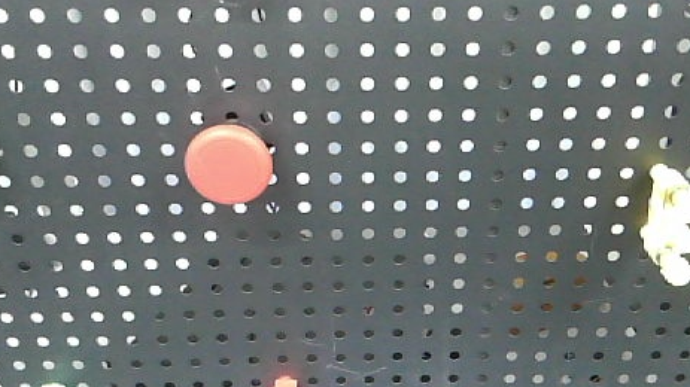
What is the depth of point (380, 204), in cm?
36.4
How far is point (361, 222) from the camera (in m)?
0.368
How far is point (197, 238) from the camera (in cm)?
36.8
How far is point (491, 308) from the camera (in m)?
0.392
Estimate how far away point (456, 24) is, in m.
0.324
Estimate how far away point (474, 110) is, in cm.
34.1
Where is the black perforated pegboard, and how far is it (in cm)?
(443, 210), 36.6 cm
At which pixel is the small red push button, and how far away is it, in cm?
(227, 164), 32.6 cm
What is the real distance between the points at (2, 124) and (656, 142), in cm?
30.9
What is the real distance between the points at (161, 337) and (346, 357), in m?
0.101
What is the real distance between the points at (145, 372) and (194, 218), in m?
0.104
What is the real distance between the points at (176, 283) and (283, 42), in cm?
13.9
